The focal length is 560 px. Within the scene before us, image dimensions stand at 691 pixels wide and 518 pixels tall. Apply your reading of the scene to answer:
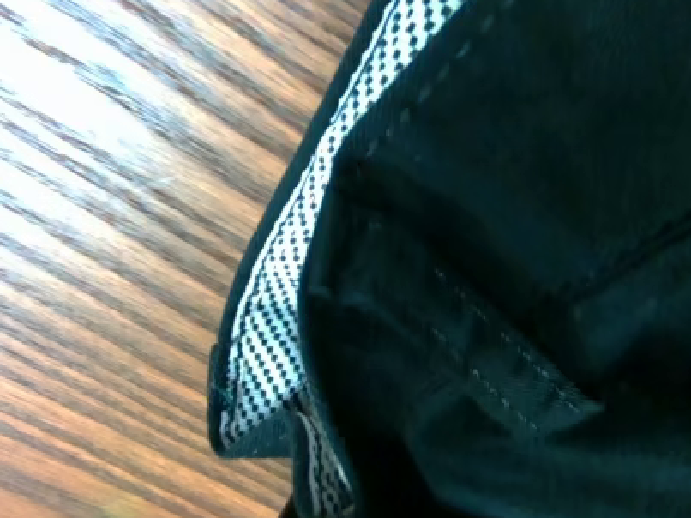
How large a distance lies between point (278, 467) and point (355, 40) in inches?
3.41

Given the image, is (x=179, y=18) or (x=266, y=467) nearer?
(x=179, y=18)

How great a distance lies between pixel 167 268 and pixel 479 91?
5.5 centimetres

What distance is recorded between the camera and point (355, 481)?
6.8cm

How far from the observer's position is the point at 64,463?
0.401 feet

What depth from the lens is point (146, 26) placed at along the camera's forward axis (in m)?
0.07

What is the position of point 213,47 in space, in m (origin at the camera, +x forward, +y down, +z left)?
(0.070, -0.026, 0.016)

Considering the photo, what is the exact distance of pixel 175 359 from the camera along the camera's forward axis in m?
0.10

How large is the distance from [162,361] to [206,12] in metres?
0.06

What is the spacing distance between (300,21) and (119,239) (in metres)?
0.04

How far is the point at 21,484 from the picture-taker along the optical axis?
0.421ft

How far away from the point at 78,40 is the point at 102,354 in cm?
5.5

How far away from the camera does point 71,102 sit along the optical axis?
7.5 centimetres

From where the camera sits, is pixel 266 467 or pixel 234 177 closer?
pixel 234 177

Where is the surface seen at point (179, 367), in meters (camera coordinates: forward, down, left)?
(0.102, 0.020, 0.030)

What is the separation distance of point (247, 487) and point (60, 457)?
41 mm

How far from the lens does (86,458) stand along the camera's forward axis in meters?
0.12

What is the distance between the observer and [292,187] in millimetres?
75

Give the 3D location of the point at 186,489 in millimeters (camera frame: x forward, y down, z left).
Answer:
(124, 51, 35)

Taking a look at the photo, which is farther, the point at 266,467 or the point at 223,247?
the point at 266,467

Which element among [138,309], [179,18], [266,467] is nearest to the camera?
[179,18]

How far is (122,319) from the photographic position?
3.81 inches

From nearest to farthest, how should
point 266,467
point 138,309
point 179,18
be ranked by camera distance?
point 179,18
point 138,309
point 266,467
